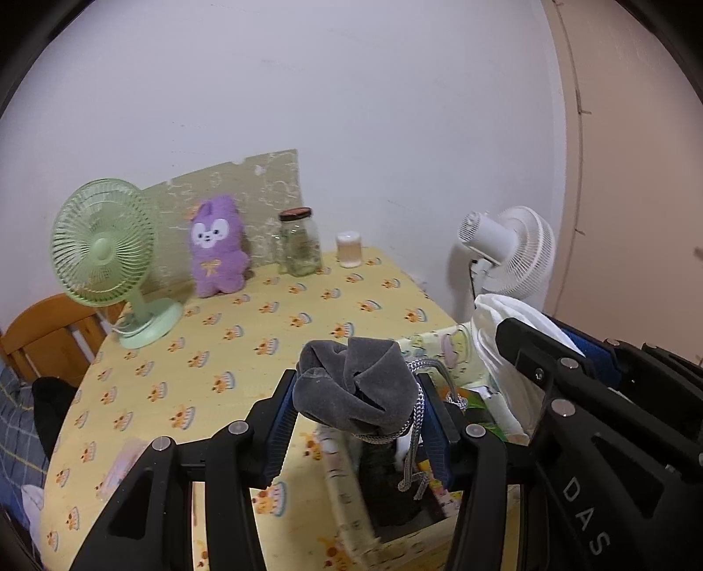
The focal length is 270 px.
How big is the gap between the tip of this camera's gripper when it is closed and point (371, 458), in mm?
94

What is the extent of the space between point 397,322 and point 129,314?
570 mm

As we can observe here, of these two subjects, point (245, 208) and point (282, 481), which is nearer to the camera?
point (282, 481)

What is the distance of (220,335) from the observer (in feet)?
1.375

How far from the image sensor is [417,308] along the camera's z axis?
440 millimetres

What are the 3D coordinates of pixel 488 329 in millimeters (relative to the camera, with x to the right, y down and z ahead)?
(67, 11, 124)

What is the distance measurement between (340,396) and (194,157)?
2.147 feet

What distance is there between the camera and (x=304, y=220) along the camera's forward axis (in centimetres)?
53.4

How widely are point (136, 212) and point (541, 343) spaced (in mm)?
515

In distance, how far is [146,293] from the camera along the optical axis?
1.909ft

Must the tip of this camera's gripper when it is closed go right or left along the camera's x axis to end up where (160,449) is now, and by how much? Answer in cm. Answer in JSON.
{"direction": "left", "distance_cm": 5.7}

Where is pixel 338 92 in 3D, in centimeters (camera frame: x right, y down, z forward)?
(-4.0, -51.6, 49.8)

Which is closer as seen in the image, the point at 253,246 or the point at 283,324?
the point at 283,324

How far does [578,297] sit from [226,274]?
1274mm

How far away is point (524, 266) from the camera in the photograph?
59.2 centimetres

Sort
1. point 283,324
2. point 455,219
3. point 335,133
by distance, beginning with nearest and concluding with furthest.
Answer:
point 283,324 → point 335,133 → point 455,219

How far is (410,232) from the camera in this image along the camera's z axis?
2.454 feet

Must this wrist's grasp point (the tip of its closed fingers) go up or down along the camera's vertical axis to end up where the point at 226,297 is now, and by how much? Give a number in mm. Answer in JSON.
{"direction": "up", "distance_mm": 56}

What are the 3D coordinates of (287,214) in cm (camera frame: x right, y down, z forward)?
(-13.8, -19.1, 52.3)

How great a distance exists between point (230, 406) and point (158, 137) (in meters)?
0.615

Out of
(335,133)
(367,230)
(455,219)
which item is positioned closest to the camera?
(335,133)

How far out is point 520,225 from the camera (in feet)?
2.055

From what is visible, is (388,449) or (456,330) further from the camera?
(456,330)

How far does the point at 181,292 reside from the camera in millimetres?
575

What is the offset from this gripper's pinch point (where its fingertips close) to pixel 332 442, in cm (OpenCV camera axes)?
(-1.3, 4.7, 1.9)

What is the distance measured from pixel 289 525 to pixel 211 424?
0.517 ft

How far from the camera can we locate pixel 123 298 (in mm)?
351
